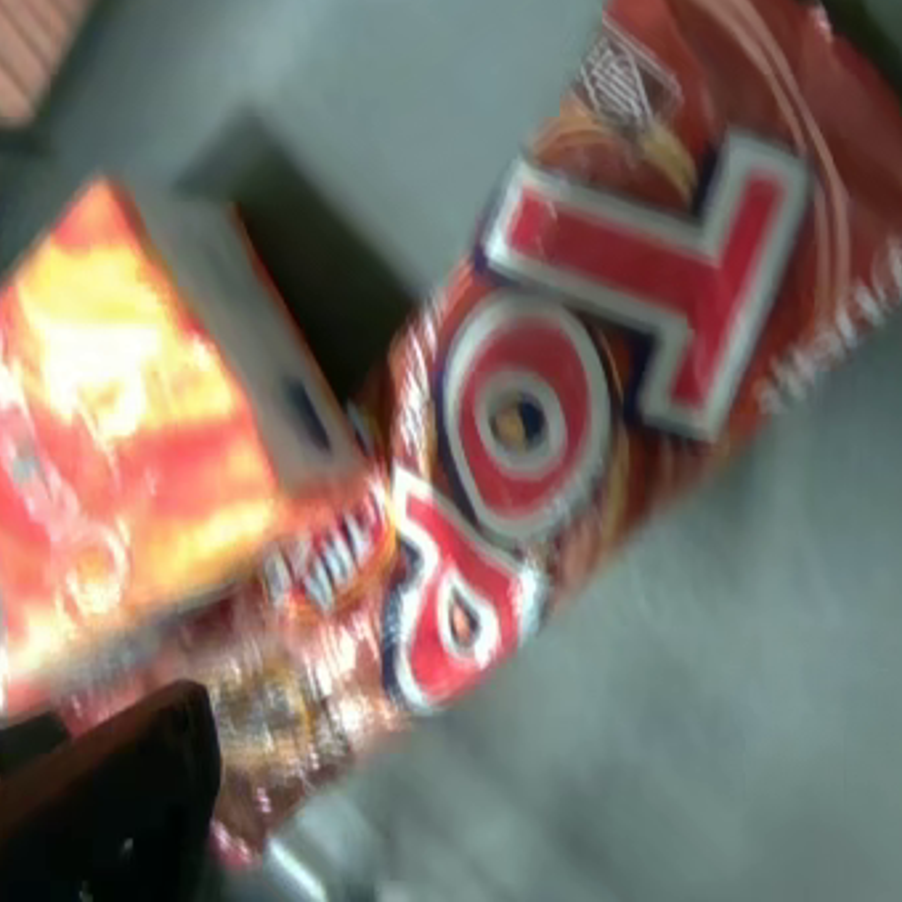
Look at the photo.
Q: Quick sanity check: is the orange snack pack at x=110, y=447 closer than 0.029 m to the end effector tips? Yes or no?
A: No
